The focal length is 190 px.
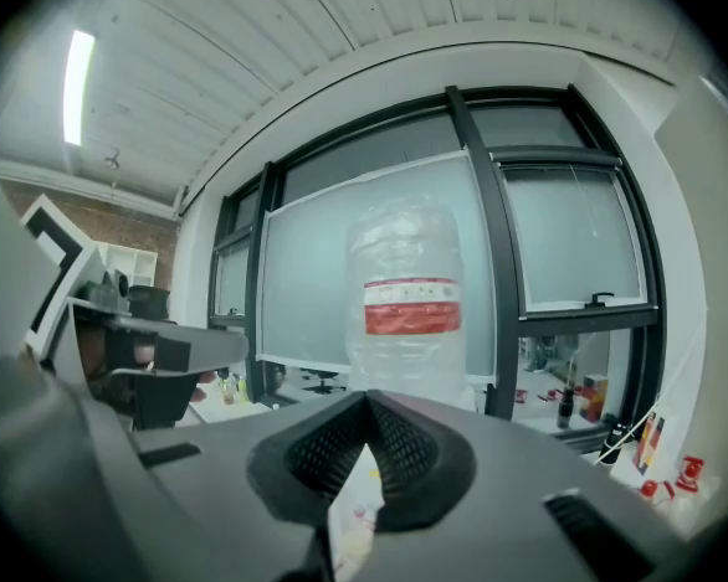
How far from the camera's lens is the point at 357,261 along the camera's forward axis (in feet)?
1.208

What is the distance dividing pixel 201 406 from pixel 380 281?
1793 millimetres

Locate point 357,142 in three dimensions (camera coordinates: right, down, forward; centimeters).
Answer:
(-5.6, -120.3, 130.2)

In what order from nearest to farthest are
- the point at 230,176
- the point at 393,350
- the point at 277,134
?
1. the point at 393,350
2. the point at 277,134
3. the point at 230,176

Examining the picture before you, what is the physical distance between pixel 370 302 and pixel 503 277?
65.9cm

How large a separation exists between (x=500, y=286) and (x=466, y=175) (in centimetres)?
62.6

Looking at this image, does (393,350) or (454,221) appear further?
(454,221)

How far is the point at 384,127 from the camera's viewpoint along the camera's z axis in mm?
1185

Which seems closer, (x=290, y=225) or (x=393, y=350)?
(x=393, y=350)

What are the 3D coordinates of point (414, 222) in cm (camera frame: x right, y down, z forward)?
(9.1, -12.4, 32.5)

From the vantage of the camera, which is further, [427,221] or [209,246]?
[209,246]

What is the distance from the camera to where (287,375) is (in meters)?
1.320

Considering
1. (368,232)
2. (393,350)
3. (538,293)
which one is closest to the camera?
(393,350)

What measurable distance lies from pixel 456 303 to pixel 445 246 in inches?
4.25

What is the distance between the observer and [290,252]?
1332mm

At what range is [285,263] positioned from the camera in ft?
4.411

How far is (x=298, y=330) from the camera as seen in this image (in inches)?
48.06

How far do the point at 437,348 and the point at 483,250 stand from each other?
72.5 centimetres

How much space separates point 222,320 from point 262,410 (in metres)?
0.991

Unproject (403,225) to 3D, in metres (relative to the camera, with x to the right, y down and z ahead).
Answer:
(0.070, -0.119, 0.326)

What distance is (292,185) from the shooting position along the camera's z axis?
156.9 centimetres

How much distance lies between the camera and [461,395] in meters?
0.320

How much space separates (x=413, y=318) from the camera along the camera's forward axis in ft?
1.003
